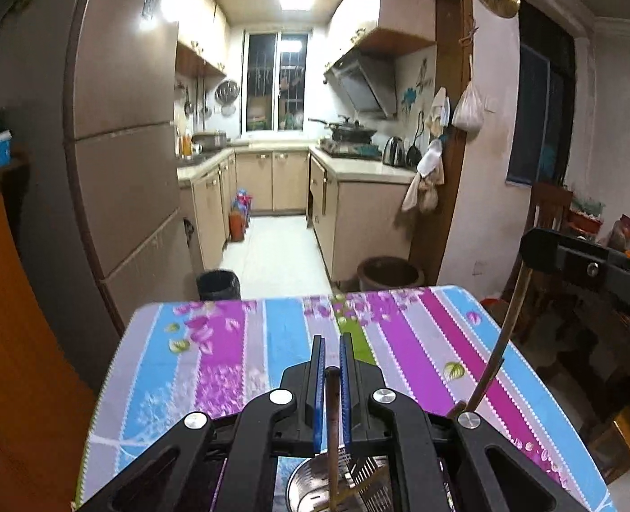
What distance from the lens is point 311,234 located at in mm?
2678

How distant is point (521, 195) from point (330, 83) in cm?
245.9

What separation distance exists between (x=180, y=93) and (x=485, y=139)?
8.625ft

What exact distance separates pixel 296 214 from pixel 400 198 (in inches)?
68.42

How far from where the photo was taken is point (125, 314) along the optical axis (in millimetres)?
639

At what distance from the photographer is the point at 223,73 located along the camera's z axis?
242.5cm

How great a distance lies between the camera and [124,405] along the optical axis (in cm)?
31.2

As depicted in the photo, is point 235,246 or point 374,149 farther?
point 235,246

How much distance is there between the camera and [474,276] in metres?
1.58

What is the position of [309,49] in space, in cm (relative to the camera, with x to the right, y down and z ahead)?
(-10.3, -247.0, 265.6)

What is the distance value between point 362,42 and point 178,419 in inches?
80.19

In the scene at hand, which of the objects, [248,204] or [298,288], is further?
[248,204]

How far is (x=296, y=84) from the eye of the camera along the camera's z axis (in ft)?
9.67

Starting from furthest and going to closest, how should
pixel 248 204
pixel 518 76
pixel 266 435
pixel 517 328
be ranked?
pixel 248 204 → pixel 517 328 → pixel 518 76 → pixel 266 435

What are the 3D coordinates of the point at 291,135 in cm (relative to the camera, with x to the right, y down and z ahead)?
(-30.8, -149.2, 321.3)

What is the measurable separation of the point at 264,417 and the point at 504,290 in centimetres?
215.3

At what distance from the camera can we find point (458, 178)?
4.072ft

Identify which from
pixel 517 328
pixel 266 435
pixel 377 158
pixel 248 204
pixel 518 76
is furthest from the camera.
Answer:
pixel 248 204

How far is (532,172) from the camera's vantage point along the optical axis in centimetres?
136.4

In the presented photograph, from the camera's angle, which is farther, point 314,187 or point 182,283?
point 314,187

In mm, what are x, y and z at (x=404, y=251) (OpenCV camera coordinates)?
(589, -36, 1773)

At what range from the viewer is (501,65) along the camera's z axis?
37.59 inches

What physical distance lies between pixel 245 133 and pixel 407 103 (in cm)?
208.9
